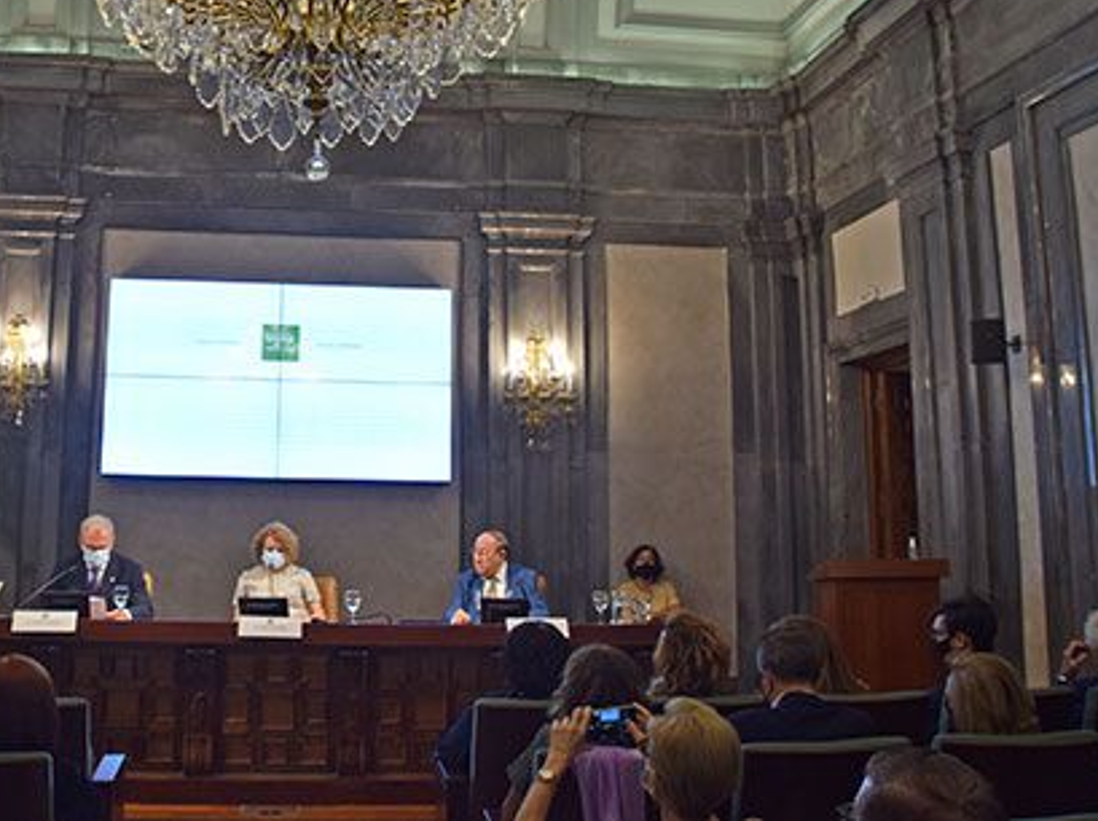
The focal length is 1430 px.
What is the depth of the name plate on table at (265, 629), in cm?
600.4
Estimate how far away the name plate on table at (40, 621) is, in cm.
591.0
